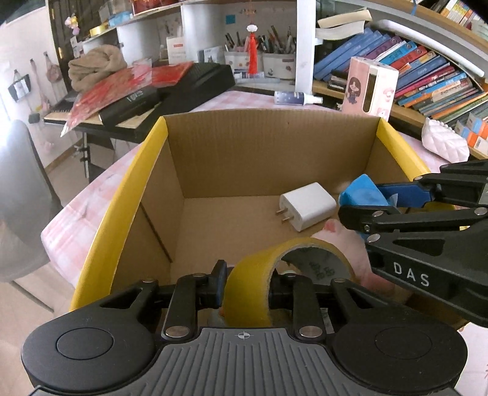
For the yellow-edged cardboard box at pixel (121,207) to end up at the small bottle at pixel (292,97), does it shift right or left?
right

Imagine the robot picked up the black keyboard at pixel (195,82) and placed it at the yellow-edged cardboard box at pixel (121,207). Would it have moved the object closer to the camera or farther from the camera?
closer

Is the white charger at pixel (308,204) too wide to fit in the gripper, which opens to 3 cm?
yep

